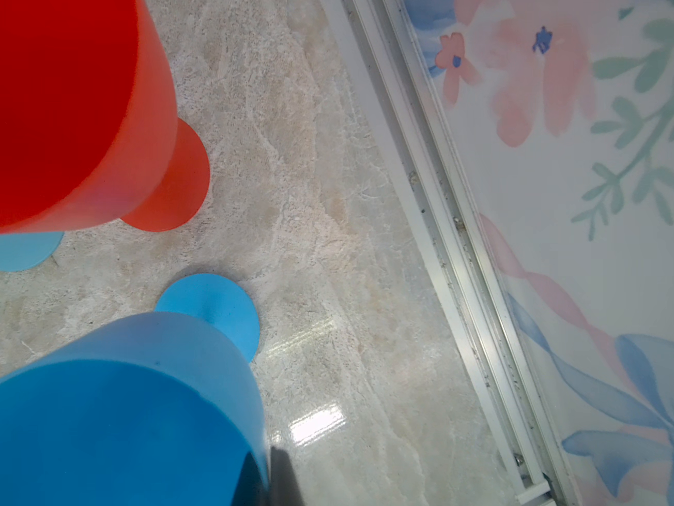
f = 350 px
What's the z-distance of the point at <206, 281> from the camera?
Close to 9.0 inches.

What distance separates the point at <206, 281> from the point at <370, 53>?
My estimate is 7.9 inches.

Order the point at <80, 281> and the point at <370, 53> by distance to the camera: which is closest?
Looks like the point at <80, 281>.

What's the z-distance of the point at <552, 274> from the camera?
Around 10.9 inches.

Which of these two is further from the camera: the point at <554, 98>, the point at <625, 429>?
The point at <625, 429> is farther.

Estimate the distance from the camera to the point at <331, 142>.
I'd say 10.1 inches.

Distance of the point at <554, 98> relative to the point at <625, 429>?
That's roughly 8.4 inches.

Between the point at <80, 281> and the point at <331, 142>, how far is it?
7.8 inches or so.

